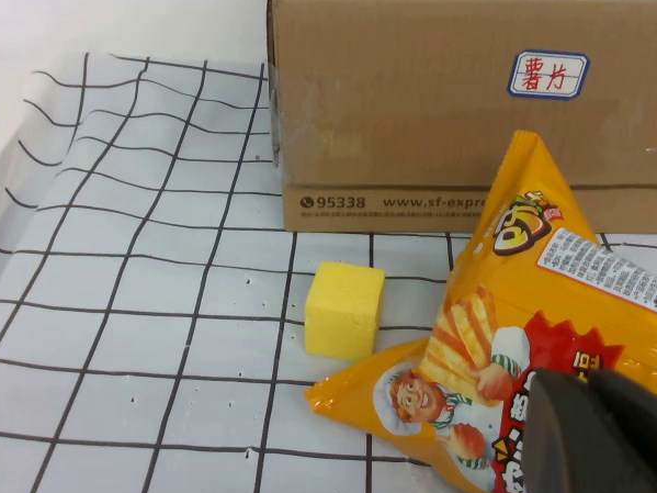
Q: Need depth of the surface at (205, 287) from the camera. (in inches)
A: 14.1
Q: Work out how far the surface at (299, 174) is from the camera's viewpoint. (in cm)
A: 37.4
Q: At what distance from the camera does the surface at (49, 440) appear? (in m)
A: 0.283
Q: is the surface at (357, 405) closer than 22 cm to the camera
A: no
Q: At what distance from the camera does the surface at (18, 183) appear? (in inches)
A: 16.6
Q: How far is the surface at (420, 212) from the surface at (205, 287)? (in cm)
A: 13.6
